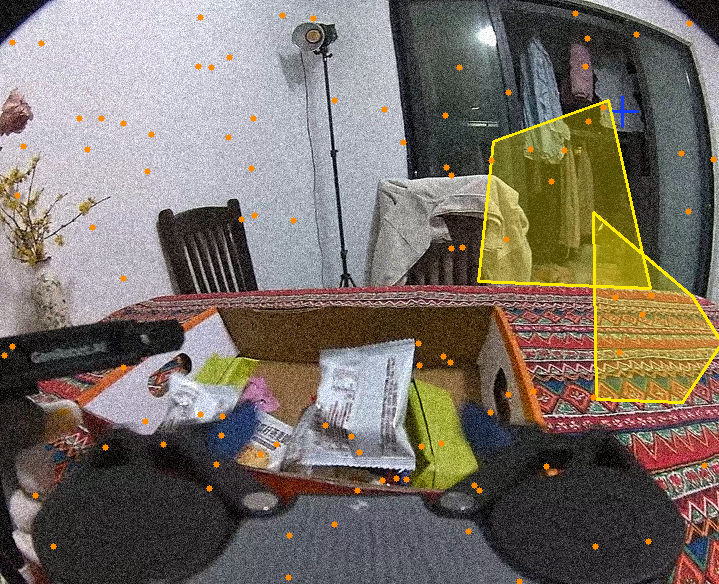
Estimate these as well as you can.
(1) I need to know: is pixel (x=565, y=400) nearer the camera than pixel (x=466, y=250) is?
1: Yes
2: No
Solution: 1
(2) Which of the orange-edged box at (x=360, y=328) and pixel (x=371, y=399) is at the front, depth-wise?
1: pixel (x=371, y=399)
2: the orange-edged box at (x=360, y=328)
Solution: 1
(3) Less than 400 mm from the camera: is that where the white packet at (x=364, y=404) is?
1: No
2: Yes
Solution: 2
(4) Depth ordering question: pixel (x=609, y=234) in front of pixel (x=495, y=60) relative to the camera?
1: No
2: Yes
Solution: 1
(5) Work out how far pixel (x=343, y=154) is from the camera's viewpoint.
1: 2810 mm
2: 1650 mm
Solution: 2
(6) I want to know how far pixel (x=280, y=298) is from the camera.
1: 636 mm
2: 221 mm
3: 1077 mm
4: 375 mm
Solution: 1
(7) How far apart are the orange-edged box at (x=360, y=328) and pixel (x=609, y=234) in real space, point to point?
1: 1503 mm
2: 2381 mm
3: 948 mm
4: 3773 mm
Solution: 4
